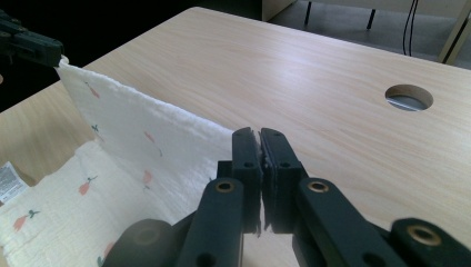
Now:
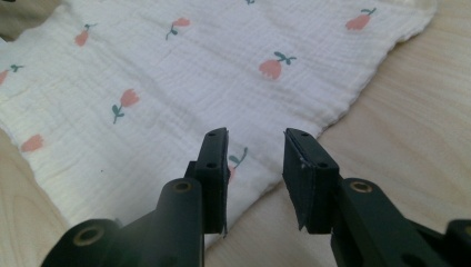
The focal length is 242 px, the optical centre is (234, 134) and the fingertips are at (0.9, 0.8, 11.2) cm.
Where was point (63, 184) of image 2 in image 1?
out of view
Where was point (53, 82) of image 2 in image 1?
[58, 230]
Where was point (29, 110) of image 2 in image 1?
[36, 257]
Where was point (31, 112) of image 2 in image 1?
[37, 259]
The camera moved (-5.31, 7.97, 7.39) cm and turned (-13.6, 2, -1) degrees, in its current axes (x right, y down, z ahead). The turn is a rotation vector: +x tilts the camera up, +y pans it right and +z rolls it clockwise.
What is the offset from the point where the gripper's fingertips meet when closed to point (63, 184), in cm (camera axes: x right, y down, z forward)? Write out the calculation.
Match in image 1: out of view, so can't triangulate
Depth ≈ 15.0 cm
Right of the camera = (x − centre x) × depth / focal length = (63 − 234) × 15.0 / 242 = -10.6 cm
Down from the camera = (y − centre y) × depth / focal length = (184 − 134) × 15.0 / 242 = 3.1 cm
Offset = (right, down, depth) − fingertips = (-10.6, 3.1, 15.0) − (0.9, 0.8, 11.2) = (-11.5, 2.3, 3.8) cm
If I closed now, would that point be between the fingertips? no
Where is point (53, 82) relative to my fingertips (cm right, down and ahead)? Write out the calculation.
Match in image 1: (58, 230)
Lens distortion: small
With the camera's turn undone = (58, 230) rotated by (13.6, -2, 1) degrees = (55, 167)
Disparity in y = 167 − 82 = 85 px
Pixels from centre = 167 − 134 = 33 px
Depth = (focal length × move down − pixels from centre × move ahead) / disparity = (242 × 7.97 − 33 × 7.39) / 85 = (1928.74 − 243.87) / 85 = 1684.87 / 85 = 19.8 cm
Right of the camera = (x − centre x) × depth / focal length = (53 − 234) × 19.8 / 242 = -14.8 cm
Down from the camera = (y − centre y) × depth / focal length = (82 − 134) × 19.8 / 242 = -4.3 cm
Offset = (right, down, depth) − fingertips = (-14.8, -4.3, 19.8) − (0.9, 0.8, 11.2) = (-15.7, -5.1, 8.6) cm
If I closed now, would that point be between the fingertips? no
